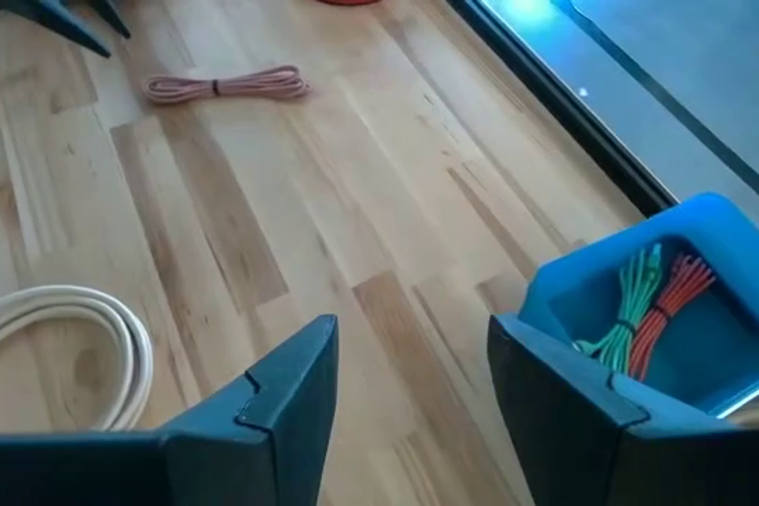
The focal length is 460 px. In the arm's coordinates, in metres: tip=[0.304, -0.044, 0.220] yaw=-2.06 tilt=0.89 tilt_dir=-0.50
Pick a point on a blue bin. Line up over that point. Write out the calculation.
Blue bin: pixel (665, 304)
Spot straight below the gripper: (388, 454)
Gap right in the image ≈ 0.214 m
Gap up in the image ≈ 0.106 m
Image right, in the arm's axes = (cos(yaw), sin(yaw)) = (cos(-2.06), sin(-2.06)) = (-0.470, -0.883)
Image up, in the arm's axes = (-sin(yaw), cos(yaw)) = (0.883, -0.470)
Move = gap right * image right + gap up * image up = 0.214 * (-0.470, -0.883) + 0.106 * (0.883, -0.470) = (-0.007, -0.239) m
Target = tip + move = (0.304, -0.044) + (-0.007, -0.239) = (0.297, -0.283) m
Length of the move = sqrt((-0.007)^2 + (-0.239)^2) = 0.239 m
Lined up before moving (within 0.02 m)? 0.239 >= 0.02, so no
